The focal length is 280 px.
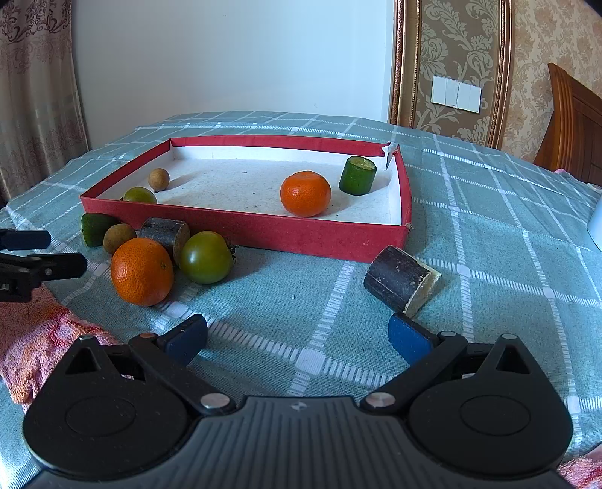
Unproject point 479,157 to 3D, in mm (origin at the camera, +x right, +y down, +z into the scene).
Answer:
(342, -176, 430)

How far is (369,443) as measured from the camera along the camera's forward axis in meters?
0.043

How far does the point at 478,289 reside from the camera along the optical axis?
6.90 inches

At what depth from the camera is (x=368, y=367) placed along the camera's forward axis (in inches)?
5.28

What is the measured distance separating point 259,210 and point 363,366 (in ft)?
0.559

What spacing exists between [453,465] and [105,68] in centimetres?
131.6

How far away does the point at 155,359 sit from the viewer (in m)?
0.070

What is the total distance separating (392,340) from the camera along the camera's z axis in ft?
0.441

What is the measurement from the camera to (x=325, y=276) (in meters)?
0.190

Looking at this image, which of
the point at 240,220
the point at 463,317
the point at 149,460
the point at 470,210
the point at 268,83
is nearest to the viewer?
the point at 149,460

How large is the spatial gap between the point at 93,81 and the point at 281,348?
1.289 meters

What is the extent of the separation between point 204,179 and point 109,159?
0.282 m

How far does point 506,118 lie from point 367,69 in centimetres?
52.0

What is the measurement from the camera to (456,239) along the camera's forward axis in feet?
0.732

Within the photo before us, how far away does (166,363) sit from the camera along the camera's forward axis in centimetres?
6.9

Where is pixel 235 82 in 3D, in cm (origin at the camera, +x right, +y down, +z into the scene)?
(-21.1, -56.1, 80.3)

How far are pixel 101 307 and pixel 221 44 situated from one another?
36.26 inches

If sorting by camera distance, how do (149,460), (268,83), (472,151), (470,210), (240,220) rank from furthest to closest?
(268,83), (472,151), (470,210), (240,220), (149,460)

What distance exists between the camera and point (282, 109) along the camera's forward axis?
0.849 meters

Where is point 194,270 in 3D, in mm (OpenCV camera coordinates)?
(-66, 13, 170)

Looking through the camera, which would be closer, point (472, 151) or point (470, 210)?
point (470, 210)

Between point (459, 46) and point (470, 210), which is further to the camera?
point (459, 46)

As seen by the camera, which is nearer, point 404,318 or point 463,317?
point 404,318
